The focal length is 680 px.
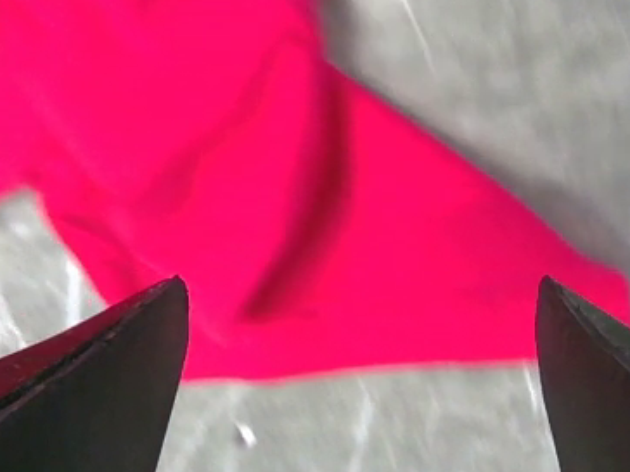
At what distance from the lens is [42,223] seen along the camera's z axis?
0.906 ft

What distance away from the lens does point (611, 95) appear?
188mm

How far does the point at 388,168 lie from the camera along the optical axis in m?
0.217

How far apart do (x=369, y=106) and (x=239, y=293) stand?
8.2 centimetres

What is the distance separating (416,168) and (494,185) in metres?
0.025

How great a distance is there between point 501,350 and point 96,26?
0.175 m

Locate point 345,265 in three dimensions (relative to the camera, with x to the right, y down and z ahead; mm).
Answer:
(11, 10, 234)

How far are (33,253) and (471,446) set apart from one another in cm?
18.6

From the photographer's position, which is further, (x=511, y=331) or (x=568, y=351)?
(x=511, y=331)

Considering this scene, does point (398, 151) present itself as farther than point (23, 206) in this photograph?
No

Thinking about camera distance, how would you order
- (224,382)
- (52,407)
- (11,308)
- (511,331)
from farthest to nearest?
(11,308) > (224,382) > (511,331) > (52,407)

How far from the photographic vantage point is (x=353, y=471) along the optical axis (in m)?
0.266

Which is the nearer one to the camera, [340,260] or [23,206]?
[340,260]

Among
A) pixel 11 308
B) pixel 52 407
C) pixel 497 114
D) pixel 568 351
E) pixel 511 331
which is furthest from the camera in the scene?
pixel 11 308

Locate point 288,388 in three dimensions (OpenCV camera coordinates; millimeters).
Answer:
(-10, 58, 263)

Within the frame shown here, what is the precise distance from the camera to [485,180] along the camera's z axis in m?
0.209

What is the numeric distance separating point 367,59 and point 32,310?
0.179 metres

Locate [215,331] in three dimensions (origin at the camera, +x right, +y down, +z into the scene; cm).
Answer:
(-3.6, 3.5, 25.8)

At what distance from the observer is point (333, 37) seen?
21.0 centimetres

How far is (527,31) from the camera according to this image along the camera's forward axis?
190 millimetres

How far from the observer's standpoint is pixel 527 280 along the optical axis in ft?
0.703

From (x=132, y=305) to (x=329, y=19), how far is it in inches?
4.67

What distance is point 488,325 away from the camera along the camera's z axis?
225 mm
